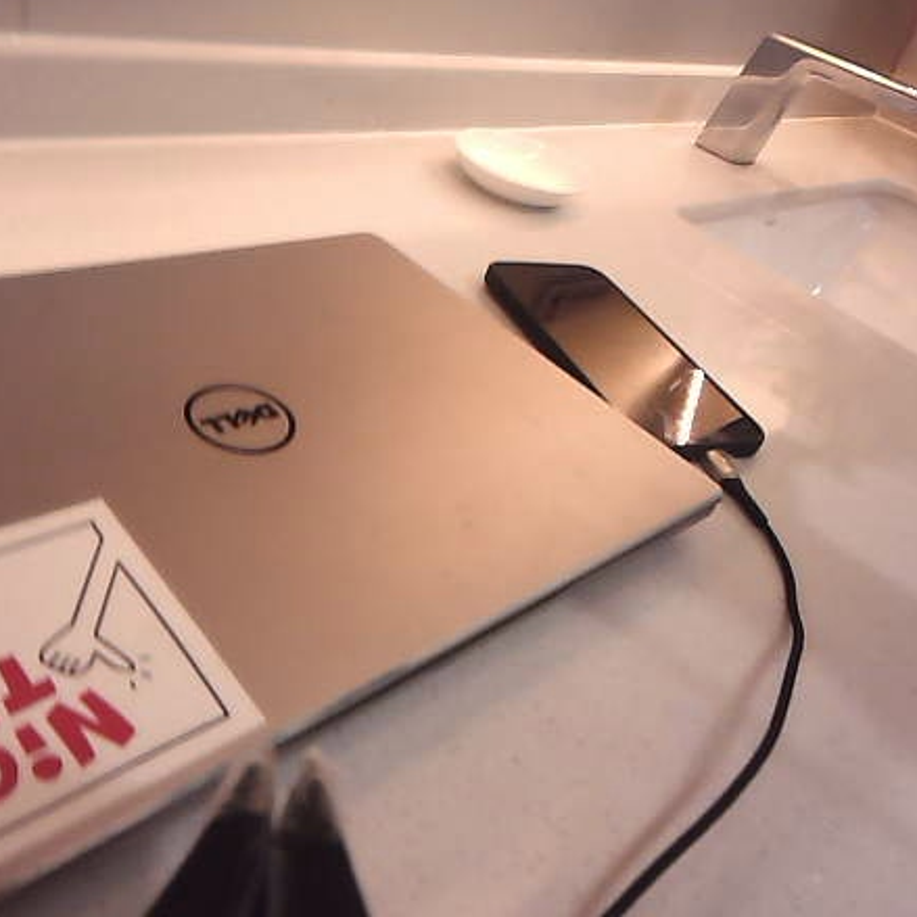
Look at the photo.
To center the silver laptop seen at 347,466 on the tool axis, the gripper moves 0.002 m left and 0.096 m down.
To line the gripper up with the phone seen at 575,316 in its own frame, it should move 0.112 m right and 0.116 m down.
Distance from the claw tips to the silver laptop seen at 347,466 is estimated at 0.238 m.
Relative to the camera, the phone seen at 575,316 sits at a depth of 0.501 m.
